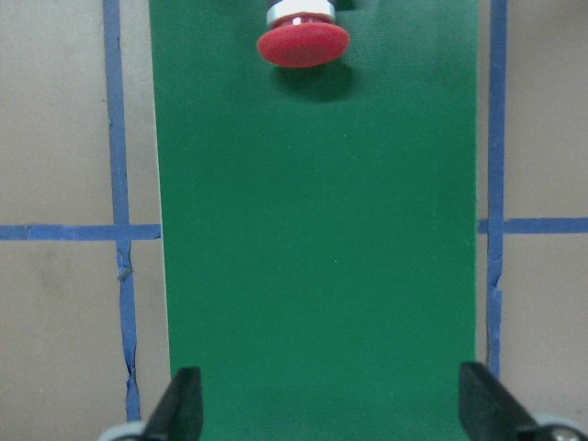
Question: Tell me if the spot at (3, 145) is farther away than the spot at (487, 381). Return a boolean.
Answer: true

Question: Tell me if the spot at (513, 253) is farther away than the spot at (444, 333). Return a boolean.
Answer: true

Question: Tell me if the spot at (442, 18) is farther away than the spot at (104, 44). Return a boolean.
Answer: false

Question: Say how far the spot at (3, 145) is from the spot at (513, 253). Answer in cm. A rough figure will do. Reply in plain English.
Answer: Measured in 3D, the distance from the spot at (3, 145) to the spot at (513, 253) is 33 cm.

Question: Estimate the camera's range to the spot at (59, 244). Answer in cm. A rough figure will do. Reply in plain English.
Answer: In this image, the depth of the spot at (59, 244) is roughly 28 cm.

Question: In the actual world, the spot at (487, 381) is how far from the spot at (104, 44), in cm? A rough figure will do. Reply in plain English.
Answer: A straight line from the spot at (487, 381) to the spot at (104, 44) would be 27 cm long.

Question: Estimate, in the real 3D scene, the distance from the spot at (59, 244) to the spot at (444, 333). Answer in cm. A rough figure will do. Reply in plain English.
Answer: The direct distance between the spot at (59, 244) and the spot at (444, 333) works out to 24 cm.

